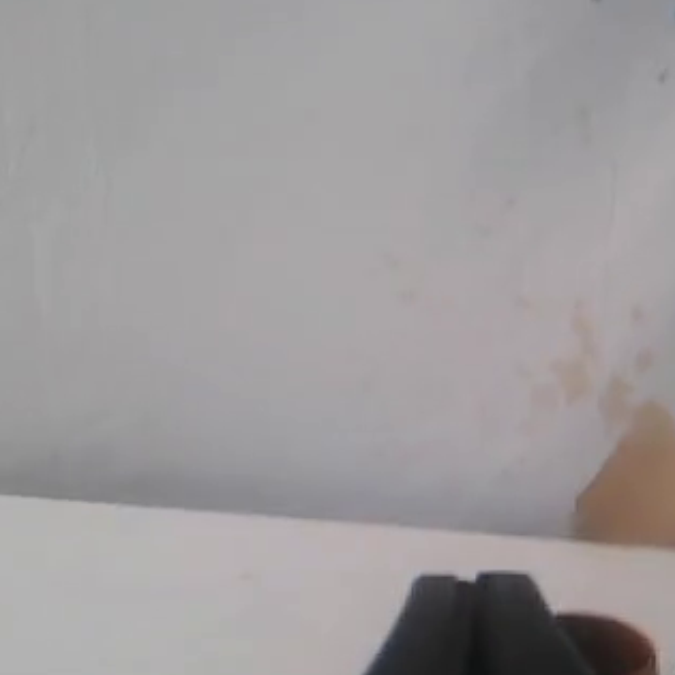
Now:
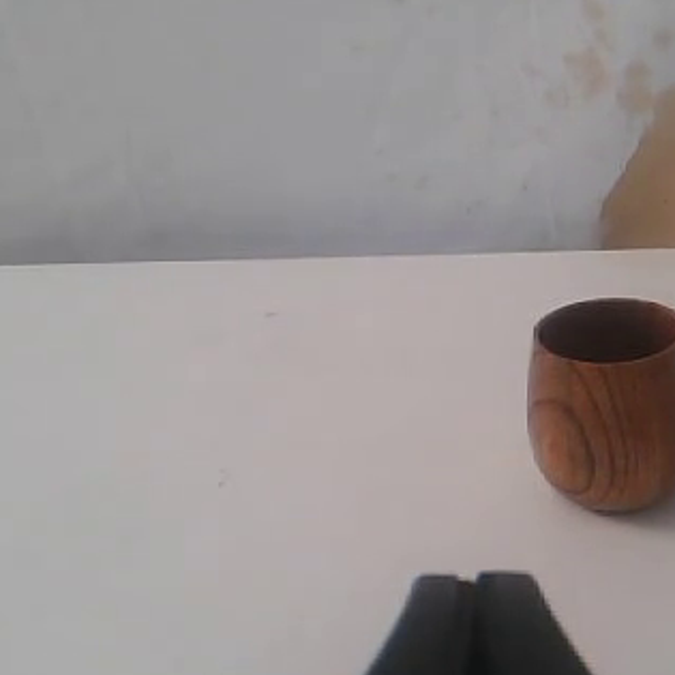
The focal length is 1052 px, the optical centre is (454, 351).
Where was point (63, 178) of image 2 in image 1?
[65, 418]
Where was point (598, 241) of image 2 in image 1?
[572, 529]
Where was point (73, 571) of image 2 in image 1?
out of view
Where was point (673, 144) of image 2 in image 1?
[648, 452]
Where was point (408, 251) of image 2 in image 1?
[387, 522]
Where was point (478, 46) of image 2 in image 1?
[476, 343]
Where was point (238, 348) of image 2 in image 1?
[212, 609]
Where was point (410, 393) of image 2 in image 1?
out of view
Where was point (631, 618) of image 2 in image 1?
out of view
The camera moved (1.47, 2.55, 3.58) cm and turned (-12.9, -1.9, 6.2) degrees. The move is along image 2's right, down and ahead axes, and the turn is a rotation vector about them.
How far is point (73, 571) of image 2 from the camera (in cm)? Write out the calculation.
In image 1: out of view, so can't triangulate
Depth ≈ 45.1 cm
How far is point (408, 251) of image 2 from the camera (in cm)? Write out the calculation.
In image 1: (387, 522)
Lens distortion: small
Corrected for the turn = (387, 522) rotated by (12.9, 1.9, -6.2) degrees = (428, 288)
Parallax in y = 288 - 251 = 37 px
Pixels from centre = 288 - 351 = -63 px
Depth = (focal length · move down - pixels from centre · move ahead) / parallax = (1052 · 2.55 - (-63) · 3.58) / 37 = (2682.6 - (-225.54)) / 37 = 2908.14 / 37 = 78.6 cm
